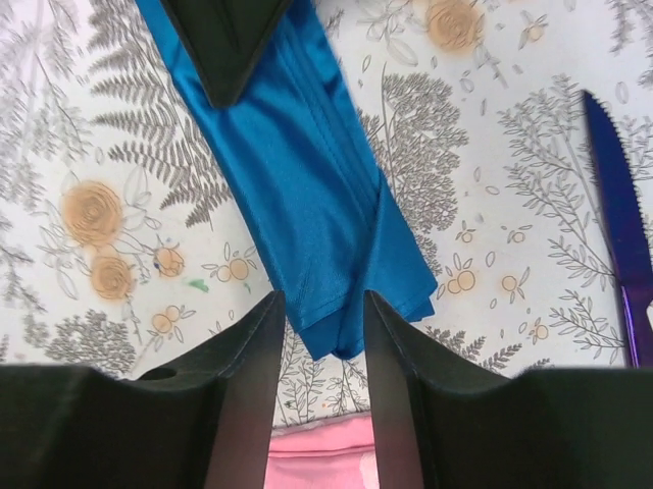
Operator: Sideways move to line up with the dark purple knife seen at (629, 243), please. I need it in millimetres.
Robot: 166 millimetres right
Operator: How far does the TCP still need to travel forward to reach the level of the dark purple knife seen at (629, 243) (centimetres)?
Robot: 6.0 centimetres
